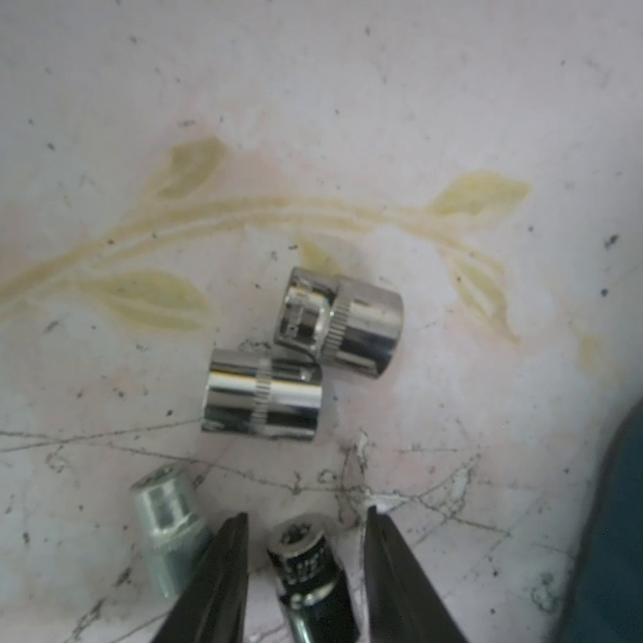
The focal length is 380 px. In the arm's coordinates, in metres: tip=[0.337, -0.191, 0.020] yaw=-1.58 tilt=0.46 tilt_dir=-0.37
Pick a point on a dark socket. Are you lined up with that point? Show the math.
Dark socket: pixel (314, 587)
Spot straight below the gripper: (307, 539)
Error right in the picture ≈ 0.001 m
Error up in the picture ≈ -0.008 m
Picture right, in the arm's axes = (cos(yaw), sin(yaw)) = (cos(-1.58), sin(-1.58)) = (-0.009, -1.000)
Picture up, in the arm's axes = (-sin(yaw), cos(yaw)) = (1.000, -0.009)
Move = error right × picture right + error up × picture up = 0.001 × (-0.009, -1.000) + (-0.008) × (1.000, -0.009) = (-0.008, -0.001) m
New position = tip + move = (0.337, -0.191) + (-0.008, -0.001) = (0.329, -0.192) m
Distance to move = √((-0.008)² + (-0.001)²) = 0.008 m
Lined up (within 0.02 m)? 0.008 < 0.02, so yes
